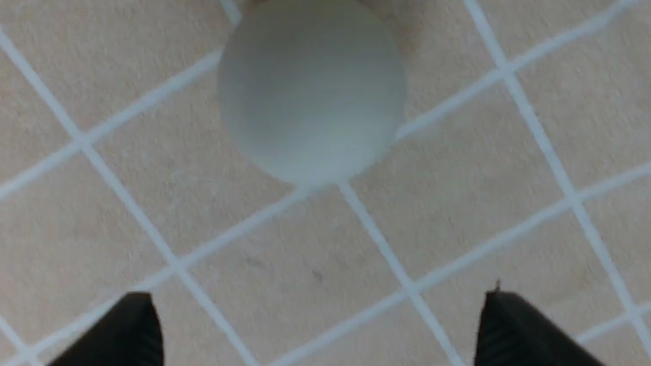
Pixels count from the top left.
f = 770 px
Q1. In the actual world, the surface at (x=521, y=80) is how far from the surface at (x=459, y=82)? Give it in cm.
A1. 1.5 centimeters

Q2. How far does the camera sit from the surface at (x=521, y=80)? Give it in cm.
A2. 18.5 centimeters

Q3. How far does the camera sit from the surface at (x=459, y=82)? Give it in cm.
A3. 18.4 centimeters

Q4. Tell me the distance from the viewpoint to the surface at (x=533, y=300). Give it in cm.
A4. 21.0 centimeters

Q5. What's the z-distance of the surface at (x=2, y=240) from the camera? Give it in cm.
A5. 19.1 centimeters

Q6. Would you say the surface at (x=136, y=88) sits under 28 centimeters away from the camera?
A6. Yep

